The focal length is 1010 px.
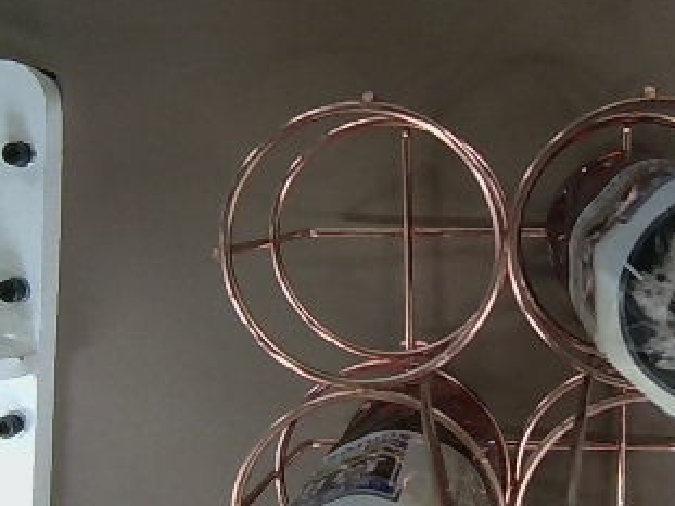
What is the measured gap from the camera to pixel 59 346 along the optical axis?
1.561ft

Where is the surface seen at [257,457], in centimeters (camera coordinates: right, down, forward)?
(-3.5, 9.0, 44.8)

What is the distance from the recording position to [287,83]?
1.432 ft

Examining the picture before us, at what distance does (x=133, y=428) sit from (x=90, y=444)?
2.3cm

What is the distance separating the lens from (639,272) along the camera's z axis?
24.7 cm

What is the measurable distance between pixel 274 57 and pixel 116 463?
19.7 cm

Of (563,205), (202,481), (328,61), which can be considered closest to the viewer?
(563,205)

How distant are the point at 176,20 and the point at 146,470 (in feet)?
0.655

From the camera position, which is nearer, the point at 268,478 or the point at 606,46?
the point at 606,46

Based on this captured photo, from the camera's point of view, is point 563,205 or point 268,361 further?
point 268,361

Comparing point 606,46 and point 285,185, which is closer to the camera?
point 606,46

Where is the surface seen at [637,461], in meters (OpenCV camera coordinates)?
(0.124, 0.087, 0.406)

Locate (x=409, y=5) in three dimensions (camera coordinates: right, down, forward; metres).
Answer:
(0.030, -0.101, 0.419)

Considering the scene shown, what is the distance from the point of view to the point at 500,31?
0.409 metres

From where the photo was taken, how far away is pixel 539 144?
0.408m

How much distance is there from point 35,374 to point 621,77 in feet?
0.936

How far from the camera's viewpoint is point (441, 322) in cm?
42.5

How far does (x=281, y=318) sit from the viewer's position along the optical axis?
0.445m

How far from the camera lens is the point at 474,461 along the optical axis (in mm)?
401

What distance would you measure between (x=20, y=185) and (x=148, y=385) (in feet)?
0.338

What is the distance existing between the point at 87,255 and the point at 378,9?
0.169 m

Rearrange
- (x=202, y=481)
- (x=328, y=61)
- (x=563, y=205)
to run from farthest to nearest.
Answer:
(x=202, y=481), (x=328, y=61), (x=563, y=205)

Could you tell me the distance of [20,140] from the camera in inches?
18.15
